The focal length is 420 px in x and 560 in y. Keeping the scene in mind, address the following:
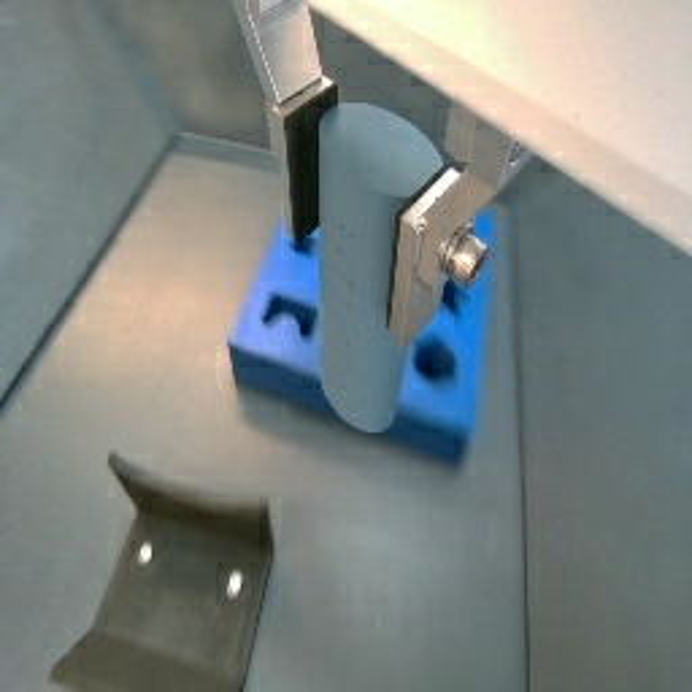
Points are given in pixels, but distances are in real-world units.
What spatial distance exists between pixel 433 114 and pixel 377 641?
0.46m

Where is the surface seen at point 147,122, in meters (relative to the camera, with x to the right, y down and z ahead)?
(-0.265, -0.233, 0.582)

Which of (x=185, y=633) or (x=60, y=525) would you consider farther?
(x=60, y=525)

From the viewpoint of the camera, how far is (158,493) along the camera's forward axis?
0.31 metres

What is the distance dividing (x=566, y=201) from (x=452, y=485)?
304 mm

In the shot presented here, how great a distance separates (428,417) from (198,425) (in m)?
0.21

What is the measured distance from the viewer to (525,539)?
365mm

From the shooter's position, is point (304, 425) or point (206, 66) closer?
point (304, 425)

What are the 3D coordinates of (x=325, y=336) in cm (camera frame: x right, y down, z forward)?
(-0.5, -0.3, 16.7)

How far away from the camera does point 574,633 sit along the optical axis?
0.30 metres

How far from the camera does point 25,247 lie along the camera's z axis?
1.442 feet

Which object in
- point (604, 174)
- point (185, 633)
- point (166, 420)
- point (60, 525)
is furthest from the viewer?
point (166, 420)

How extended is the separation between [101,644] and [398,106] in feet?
1.74

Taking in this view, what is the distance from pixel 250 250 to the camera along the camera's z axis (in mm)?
514

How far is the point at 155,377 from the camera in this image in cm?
42.4

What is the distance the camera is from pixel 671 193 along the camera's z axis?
6.0cm

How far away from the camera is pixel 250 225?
1.756ft

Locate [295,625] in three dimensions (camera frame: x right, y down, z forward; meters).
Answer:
(-0.033, 0.163, 0.325)

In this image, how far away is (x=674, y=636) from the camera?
25.9cm

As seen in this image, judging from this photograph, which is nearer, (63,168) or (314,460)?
(314,460)

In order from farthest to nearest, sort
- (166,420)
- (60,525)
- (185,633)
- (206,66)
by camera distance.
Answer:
1. (206,66)
2. (166,420)
3. (60,525)
4. (185,633)

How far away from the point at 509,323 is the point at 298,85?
41.1 centimetres

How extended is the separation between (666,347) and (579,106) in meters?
0.36
